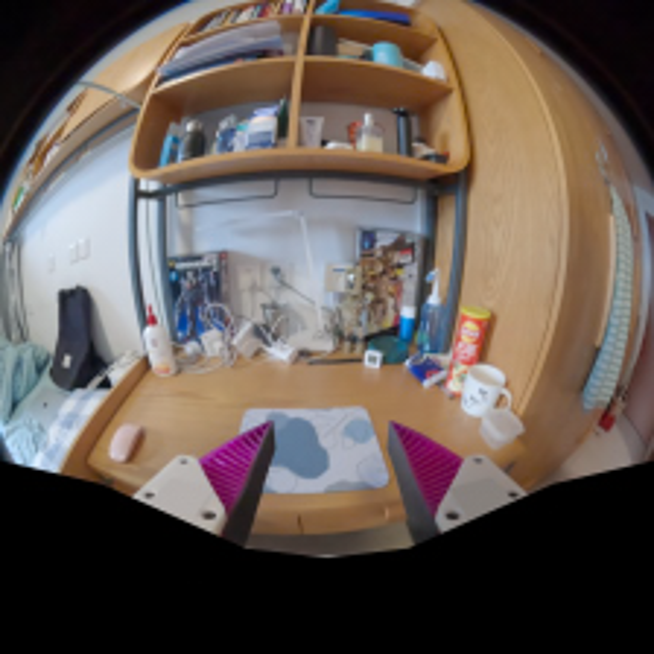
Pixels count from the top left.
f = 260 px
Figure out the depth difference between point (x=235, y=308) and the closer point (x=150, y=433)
0.428 m
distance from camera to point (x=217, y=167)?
0.487 m
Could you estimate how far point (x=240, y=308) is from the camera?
0.838 m
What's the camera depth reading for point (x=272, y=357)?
0.746 m
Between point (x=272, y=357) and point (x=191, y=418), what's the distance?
0.322 m
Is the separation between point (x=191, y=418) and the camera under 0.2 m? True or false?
false
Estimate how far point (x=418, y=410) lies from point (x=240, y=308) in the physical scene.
0.641 m
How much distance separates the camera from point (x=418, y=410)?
0.526 m
